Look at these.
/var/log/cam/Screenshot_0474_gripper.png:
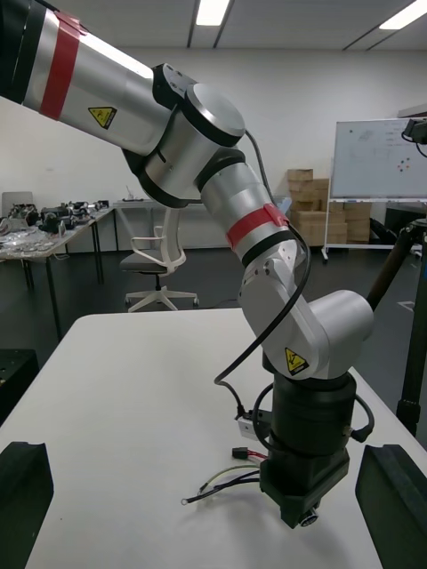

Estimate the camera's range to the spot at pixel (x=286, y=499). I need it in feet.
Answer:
1.2 ft.
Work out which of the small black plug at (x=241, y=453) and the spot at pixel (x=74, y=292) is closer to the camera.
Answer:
The small black plug at (x=241, y=453).
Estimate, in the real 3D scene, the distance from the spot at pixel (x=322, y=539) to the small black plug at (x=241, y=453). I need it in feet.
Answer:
0.5 ft.
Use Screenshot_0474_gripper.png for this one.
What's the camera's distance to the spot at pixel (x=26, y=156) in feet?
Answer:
14.9 ft.
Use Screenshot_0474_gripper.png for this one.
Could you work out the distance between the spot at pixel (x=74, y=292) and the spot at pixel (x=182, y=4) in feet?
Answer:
10.0 ft.
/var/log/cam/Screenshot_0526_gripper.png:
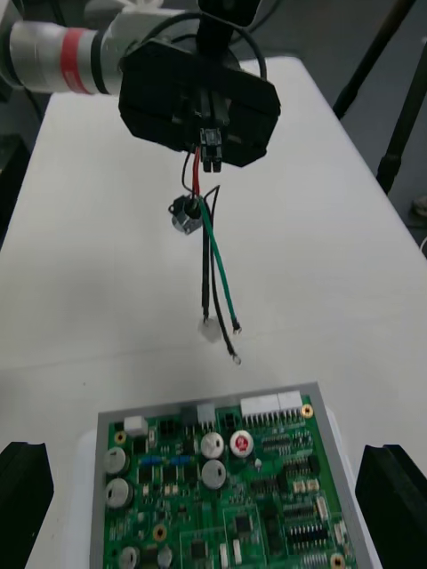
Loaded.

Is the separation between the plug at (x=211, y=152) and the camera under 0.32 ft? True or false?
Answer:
False.
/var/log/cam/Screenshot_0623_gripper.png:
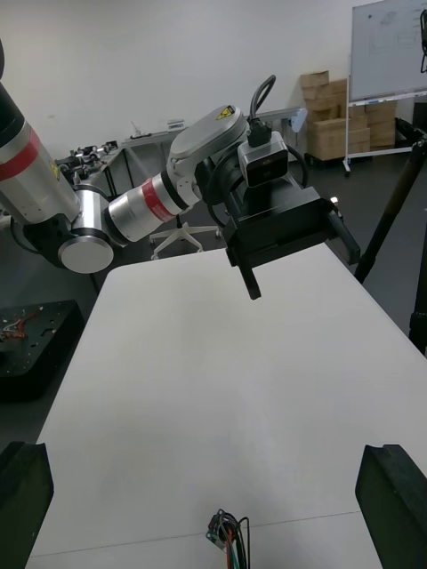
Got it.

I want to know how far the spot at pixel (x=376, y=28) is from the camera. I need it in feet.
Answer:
12.3 ft.
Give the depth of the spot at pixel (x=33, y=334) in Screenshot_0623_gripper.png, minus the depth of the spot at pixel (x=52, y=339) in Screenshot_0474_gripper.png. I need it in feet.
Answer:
-1.9 ft.
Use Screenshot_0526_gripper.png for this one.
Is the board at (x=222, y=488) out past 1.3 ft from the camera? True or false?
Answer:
False.
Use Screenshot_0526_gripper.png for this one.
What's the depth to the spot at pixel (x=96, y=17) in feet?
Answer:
7.3 ft.
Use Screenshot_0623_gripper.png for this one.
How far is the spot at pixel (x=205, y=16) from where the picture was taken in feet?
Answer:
13.3 ft.
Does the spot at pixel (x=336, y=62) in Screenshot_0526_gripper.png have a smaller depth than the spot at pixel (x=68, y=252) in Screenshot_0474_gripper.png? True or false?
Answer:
True.
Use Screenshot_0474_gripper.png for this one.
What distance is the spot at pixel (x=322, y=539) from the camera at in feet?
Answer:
1.4 ft.
